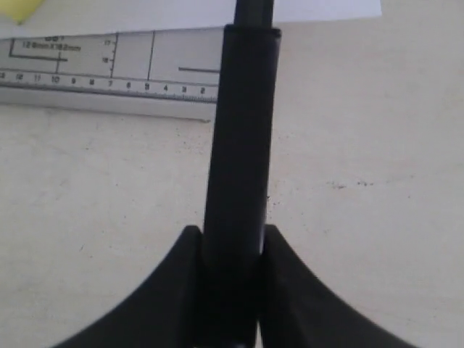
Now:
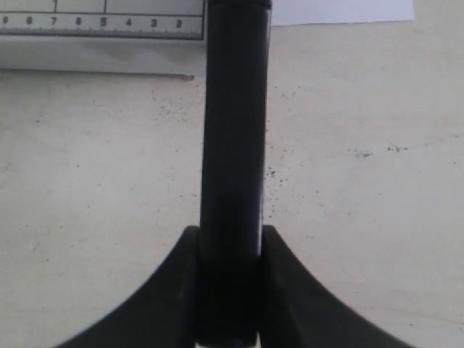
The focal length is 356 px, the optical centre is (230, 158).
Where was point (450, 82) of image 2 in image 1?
[410, 133]
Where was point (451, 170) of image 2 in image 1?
[406, 202]
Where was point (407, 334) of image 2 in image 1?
hidden
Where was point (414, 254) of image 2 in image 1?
[374, 266]
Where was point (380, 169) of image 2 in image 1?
[352, 199]
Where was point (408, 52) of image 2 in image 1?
[378, 108]
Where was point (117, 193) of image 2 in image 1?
[147, 208]
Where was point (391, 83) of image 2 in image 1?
[364, 131]
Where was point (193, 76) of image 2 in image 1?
[209, 120]
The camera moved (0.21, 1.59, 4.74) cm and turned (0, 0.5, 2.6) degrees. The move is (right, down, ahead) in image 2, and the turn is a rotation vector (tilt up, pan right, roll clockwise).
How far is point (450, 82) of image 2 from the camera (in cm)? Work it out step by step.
Match in image 1: (410, 133)
Lens distortion: small
Without the rotation = (410, 133) rotated by (0, -0.5, -2.6) degrees = (405, 125)
Shift in x = 405 - 450 = -45 px
Pixels from centre = 405 - 230 = 175 px
Depth = (focal length × move right - pixels from centre × move ahead) / shift = (356 × 0.21 - 175 × 4.74) / (-45) = (74.76 - 829.5) / (-45) = -754.74 / (-45) = 16.8 cm
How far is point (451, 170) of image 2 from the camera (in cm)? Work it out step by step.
Match in image 1: (406, 202)
Lens distortion: small
Without the rotation = (406, 202) rotated by (0, -0.5, -2.6) degrees = (404, 194)
Shift in x = 404 - 451 = -47 px
Pixels from centre = 404 - 230 = 174 px
Depth = (focal length × move right - pixels from centre × move ahead) / shift = (356 × 0.21 - 174 × 4.74) / (-47) = (74.76 - 824.76) / (-47) = -750 / (-47) = 16.0 cm
